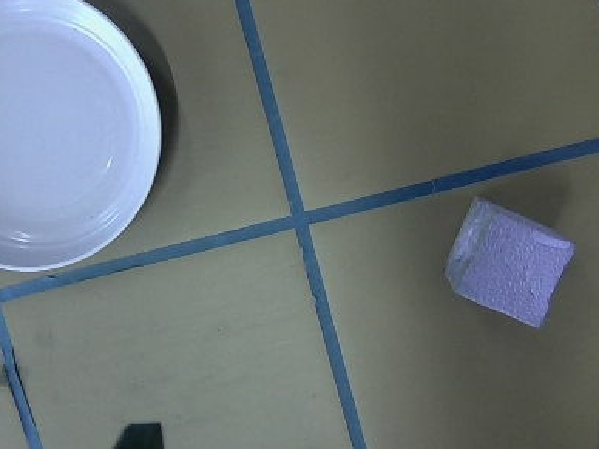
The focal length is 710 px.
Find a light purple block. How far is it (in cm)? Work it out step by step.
Location: (507, 263)
Edge pixels: (488, 306), (526, 219)
Span in the image = sqrt((526 - 488)**2 + (306 - 219)**2) = 95 px
Actual span ~ 5.9 cm
Distance = focal length * actual span / span in the image = 710 * 5.9 / 95 = 44.1 cm
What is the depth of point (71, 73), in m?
0.51
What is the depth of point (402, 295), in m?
0.51
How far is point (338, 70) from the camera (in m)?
0.50
